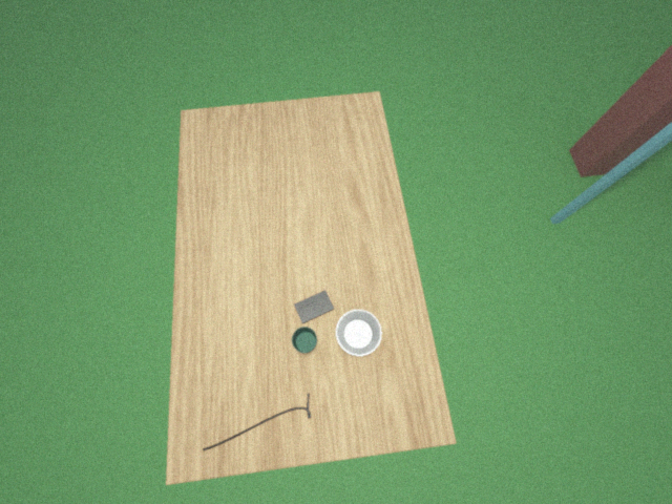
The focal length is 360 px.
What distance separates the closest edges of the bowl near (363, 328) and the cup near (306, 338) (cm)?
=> 4.4
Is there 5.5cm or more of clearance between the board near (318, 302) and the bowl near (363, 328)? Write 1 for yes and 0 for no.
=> 0
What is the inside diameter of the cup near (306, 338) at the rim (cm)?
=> 5.4
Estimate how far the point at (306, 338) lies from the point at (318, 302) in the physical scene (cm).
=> 8.9
